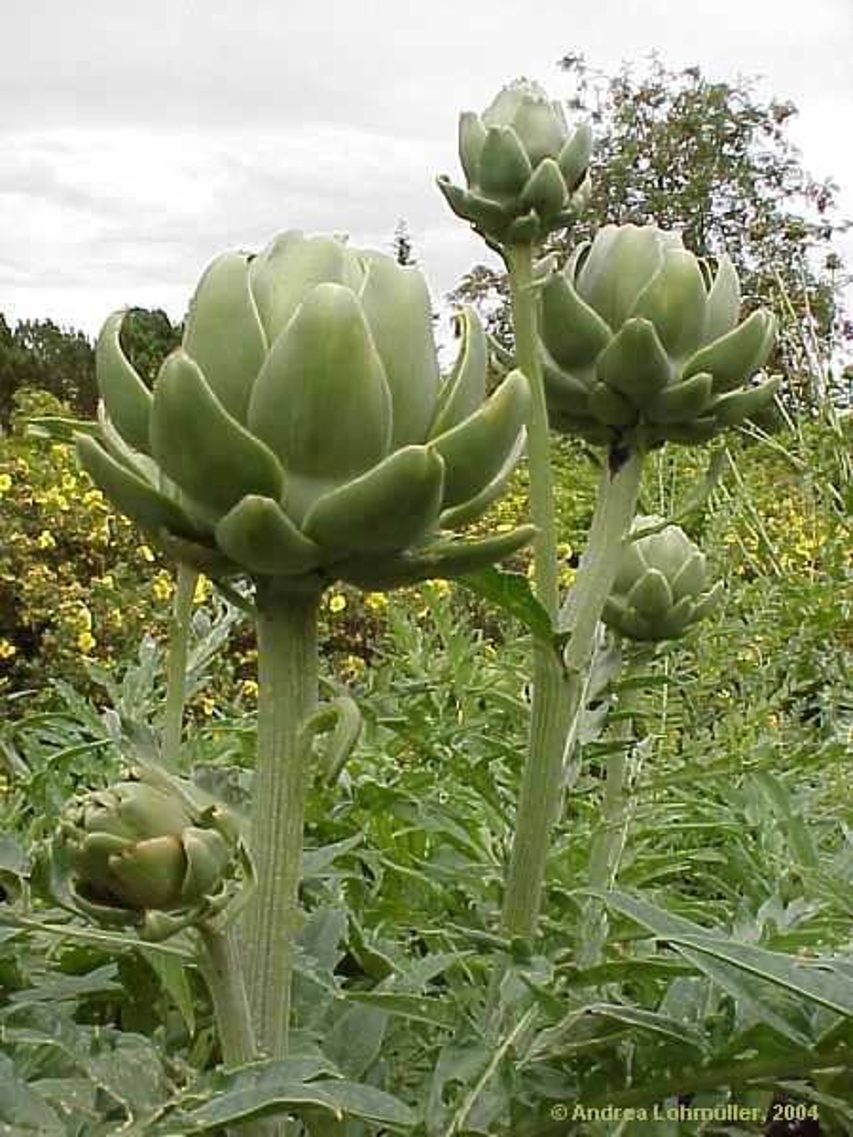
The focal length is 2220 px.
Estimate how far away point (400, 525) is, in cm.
66.4
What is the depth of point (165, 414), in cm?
65.6
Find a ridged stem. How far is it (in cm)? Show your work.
Position in the image: (582, 611)
Opposite edges: (531, 247), (531, 935)
Span in the image = 935 - 247 = 688 px
Real span ≈ 25.0 cm
Depth = focal length × real span / span in the image = 2220 × 25.0 / 688 = 80.7 cm
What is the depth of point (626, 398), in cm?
86.9
